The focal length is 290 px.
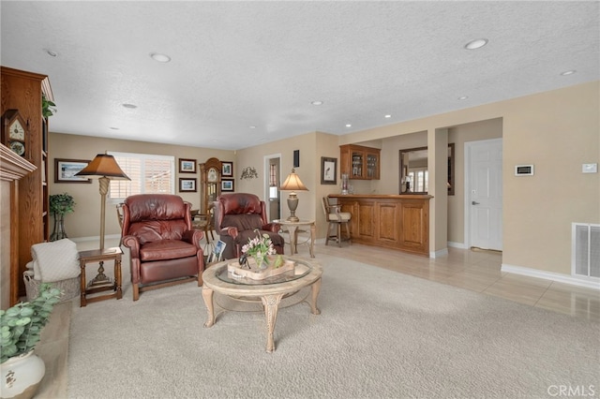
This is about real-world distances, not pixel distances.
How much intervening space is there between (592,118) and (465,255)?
2.55 meters

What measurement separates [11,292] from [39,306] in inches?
59.0

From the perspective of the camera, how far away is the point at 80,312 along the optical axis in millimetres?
2574

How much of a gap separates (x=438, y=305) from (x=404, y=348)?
37.3 inches

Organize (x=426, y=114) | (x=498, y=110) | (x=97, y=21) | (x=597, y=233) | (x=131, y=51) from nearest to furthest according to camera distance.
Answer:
(x=97, y=21) < (x=131, y=51) < (x=597, y=233) < (x=498, y=110) < (x=426, y=114)

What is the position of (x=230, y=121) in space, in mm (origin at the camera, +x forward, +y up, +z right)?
(5246, 1429, -1275)

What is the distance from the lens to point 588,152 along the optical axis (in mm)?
3307

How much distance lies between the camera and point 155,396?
1.51 metres

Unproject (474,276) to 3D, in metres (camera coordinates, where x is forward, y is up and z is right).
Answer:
(3.69, -0.99, 2.24)

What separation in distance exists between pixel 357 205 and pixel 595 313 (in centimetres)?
382

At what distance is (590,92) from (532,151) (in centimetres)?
80

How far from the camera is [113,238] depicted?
6742 mm

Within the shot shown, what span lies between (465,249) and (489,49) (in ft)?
12.8

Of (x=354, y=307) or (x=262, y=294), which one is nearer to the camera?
(x=262, y=294)

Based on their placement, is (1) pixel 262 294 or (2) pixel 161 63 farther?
(2) pixel 161 63

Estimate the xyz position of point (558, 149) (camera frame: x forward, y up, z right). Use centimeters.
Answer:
(351, 61, 316)

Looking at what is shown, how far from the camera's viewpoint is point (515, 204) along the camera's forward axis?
3.88 metres

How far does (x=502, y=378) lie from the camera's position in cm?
167

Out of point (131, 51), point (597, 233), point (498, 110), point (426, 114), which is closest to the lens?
point (131, 51)

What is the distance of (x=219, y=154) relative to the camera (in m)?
8.50

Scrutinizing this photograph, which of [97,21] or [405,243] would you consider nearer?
[97,21]

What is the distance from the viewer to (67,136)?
20.9ft

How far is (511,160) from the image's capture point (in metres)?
3.90
